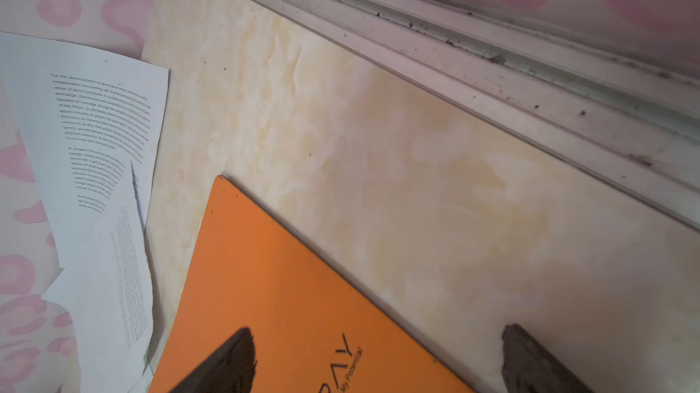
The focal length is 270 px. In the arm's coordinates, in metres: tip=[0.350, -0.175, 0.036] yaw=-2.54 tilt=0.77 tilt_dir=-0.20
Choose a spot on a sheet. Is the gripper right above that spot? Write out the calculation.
Sheet: pixel (88, 97)
Where the gripper would land: (410, 314)
Offset right in the image ≈ -0.405 m
Offset up in the image ≈ 0.169 m
Image right, in the arm's axes = (cos(yaw), sin(yaw)) = (cos(-2.54), sin(-2.54)) = (-0.824, -0.566)
Image up, in the arm's axes = (-sin(yaw), cos(yaw)) = (0.566, -0.824)
Move = offset right × image right + offset up × image up = -0.405 × (-0.824, -0.566) + 0.169 × (0.566, -0.824) = (0.429, 0.090) m
Target = tip + move = (0.350, -0.175) + (0.429, 0.090) = (0.779, -0.085) m
Length of the move = √(0.429² + 0.090²) = 0.438 m
Lined up (within 0.02 m)? 0.438 ≥ 0.02, so no
